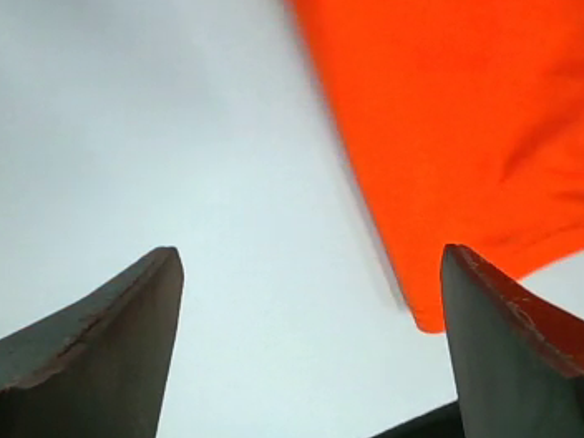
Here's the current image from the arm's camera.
Guess how far the spot at pixel [257, 228] is from the lens.
A: 10.2 inches
B: 22.2 inches
Answer: A
Is the spot at pixel [362, 317] in excess of 30 inches from the lens?
A: No
B: Yes
Answer: A
Checking: how far is the spot at pixel [515, 110] from my camera right now?
A: 4.5 inches
B: 1.0 inches
C: 9.6 inches
D: 2.1 inches
Answer: C
Say the depth of the spot at pixel [239, 418].
A: 12.6 inches
B: 5.4 inches
C: 19.2 inches
D: 8.2 inches
Answer: A
